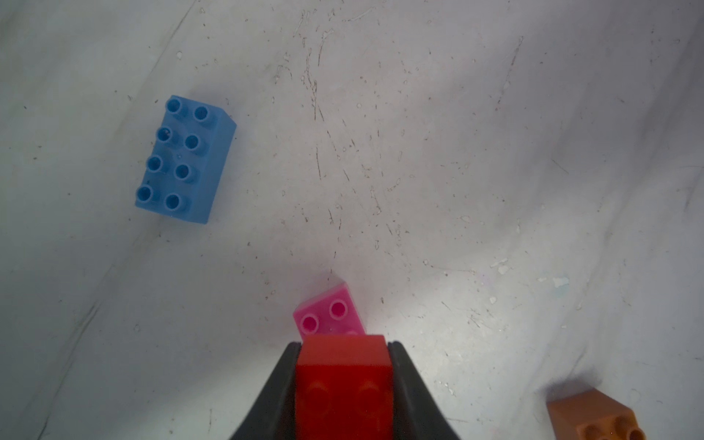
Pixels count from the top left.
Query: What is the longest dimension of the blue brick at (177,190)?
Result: 61mm.
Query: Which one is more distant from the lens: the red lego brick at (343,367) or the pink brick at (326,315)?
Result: The pink brick.
